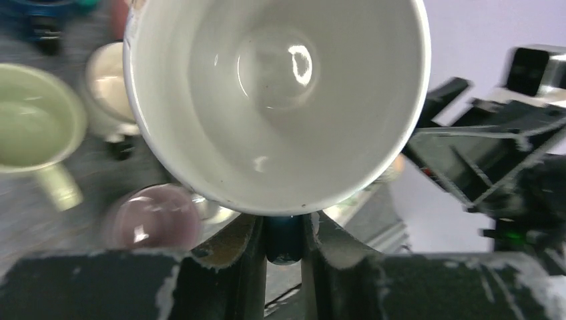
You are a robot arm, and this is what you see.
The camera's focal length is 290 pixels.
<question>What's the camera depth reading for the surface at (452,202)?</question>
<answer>~0.738 m</answer>
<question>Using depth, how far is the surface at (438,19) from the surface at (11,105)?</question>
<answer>~0.820 m</answer>
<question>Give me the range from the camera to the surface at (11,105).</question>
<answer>~0.288 m</answer>
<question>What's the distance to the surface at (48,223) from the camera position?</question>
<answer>~0.297 m</answer>
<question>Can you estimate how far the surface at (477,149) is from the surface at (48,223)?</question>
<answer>~0.409 m</answer>
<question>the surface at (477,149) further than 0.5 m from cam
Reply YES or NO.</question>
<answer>NO</answer>
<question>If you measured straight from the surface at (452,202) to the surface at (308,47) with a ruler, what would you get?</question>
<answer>~0.763 m</answer>
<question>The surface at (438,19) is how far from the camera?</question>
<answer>~0.698 m</answer>
